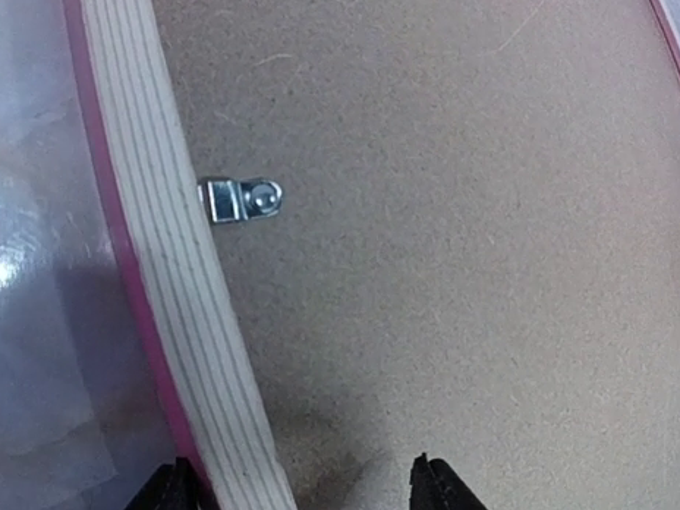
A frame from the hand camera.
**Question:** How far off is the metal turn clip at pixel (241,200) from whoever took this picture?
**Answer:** About 0.108 metres

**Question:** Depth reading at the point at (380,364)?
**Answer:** About 0.118 metres

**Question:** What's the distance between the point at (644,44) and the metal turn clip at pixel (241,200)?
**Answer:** About 0.251 metres

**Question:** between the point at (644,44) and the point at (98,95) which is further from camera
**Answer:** The point at (644,44)

